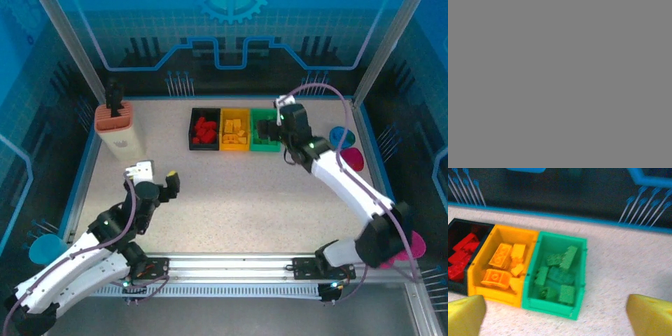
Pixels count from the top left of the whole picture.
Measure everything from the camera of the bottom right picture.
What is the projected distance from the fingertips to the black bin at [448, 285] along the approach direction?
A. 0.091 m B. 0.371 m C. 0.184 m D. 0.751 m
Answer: C
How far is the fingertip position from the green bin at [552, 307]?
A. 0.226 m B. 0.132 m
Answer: A
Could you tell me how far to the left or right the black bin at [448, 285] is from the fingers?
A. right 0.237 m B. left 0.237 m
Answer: B
